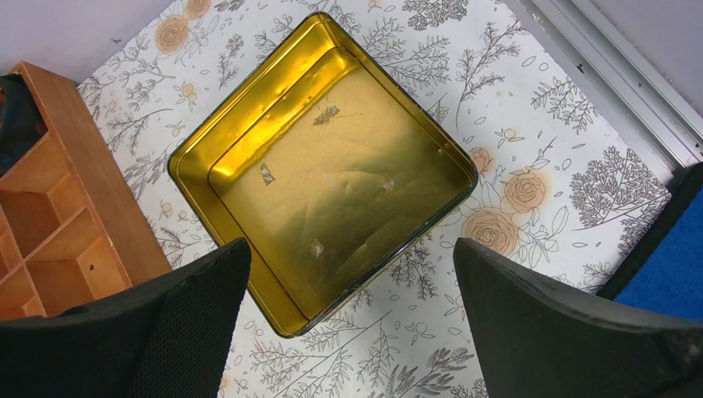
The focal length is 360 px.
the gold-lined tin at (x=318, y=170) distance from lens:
0.30 m.
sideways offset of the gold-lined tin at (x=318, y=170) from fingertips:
Left 0.03 m.
